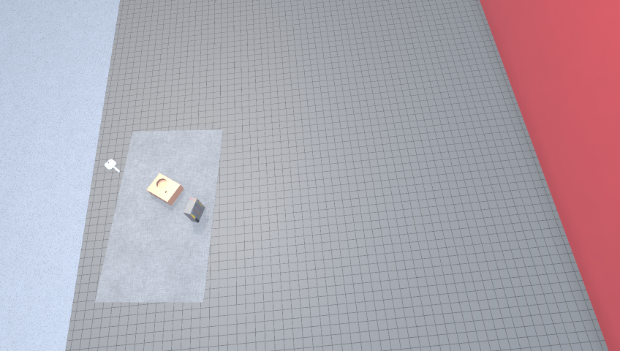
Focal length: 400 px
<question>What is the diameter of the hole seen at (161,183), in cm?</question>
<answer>3 cm</answer>
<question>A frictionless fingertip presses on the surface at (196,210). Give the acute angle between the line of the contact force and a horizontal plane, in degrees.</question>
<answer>1°</answer>
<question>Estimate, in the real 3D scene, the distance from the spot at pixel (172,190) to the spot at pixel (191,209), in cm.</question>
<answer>10 cm</answer>
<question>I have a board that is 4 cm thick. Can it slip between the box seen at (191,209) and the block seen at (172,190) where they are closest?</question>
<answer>yes</answer>
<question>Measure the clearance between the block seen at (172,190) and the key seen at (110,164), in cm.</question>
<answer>12 cm</answer>
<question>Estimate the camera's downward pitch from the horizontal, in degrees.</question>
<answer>65°</answer>
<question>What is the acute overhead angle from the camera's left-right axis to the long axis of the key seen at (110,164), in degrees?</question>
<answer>38°</answer>
